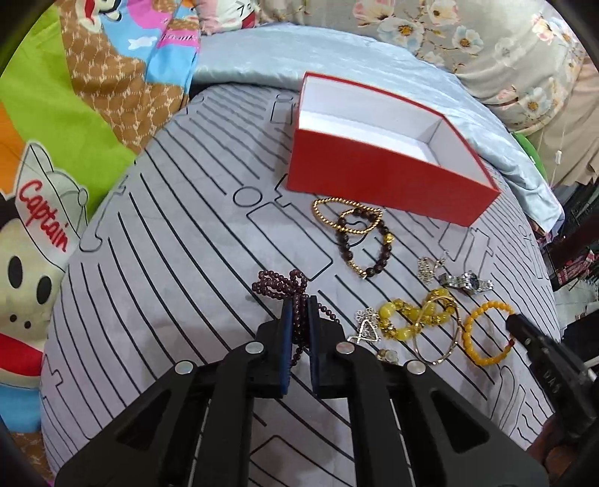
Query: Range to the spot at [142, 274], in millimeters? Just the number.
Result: 144
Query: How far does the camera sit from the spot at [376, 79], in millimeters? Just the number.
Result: 386
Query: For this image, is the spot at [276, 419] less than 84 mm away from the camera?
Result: No
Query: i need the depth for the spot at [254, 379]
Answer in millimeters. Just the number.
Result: 65
